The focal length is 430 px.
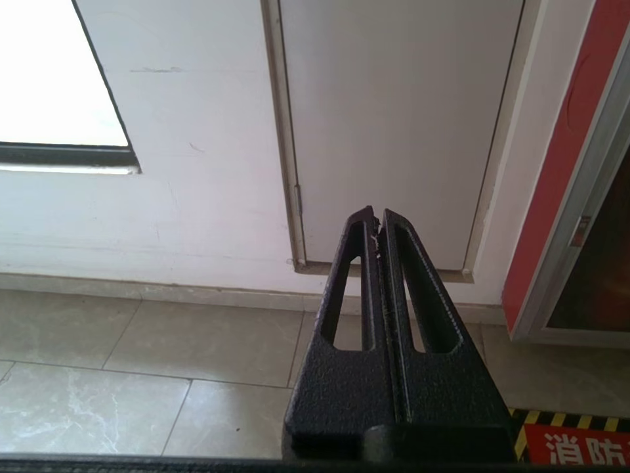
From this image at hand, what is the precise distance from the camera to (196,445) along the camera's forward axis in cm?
118.1

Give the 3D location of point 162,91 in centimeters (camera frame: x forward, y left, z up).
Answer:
(105.4, 37.0, 35.2)

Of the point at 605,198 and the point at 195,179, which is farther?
the point at 195,179

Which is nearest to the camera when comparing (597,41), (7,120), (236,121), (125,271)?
(597,41)

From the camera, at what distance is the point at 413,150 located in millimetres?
1081

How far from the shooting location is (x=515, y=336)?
3.789 feet

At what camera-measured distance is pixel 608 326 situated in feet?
3.557

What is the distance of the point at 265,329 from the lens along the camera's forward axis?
1.450 m

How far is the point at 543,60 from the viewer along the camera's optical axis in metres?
0.865

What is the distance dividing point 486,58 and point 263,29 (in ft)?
1.607

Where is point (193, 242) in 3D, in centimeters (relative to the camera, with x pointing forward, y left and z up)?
(137.6, 38.7, -1.6)

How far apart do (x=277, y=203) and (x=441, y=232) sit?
48.9 cm

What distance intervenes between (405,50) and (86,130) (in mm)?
919

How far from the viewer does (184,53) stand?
98.2cm

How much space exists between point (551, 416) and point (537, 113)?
0.824 meters

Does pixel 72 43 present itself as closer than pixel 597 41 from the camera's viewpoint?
No

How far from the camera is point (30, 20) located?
107.1cm

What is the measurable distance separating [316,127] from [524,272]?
666 mm

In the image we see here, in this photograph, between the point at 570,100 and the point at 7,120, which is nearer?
the point at 570,100

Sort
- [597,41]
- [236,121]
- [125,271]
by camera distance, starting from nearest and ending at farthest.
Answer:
[597,41]
[236,121]
[125,271]

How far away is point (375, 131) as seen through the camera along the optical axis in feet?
3.497

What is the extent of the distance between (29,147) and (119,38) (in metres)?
0.560

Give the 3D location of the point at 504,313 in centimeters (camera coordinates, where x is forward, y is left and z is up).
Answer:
(124.1, -56.9, -23.0)
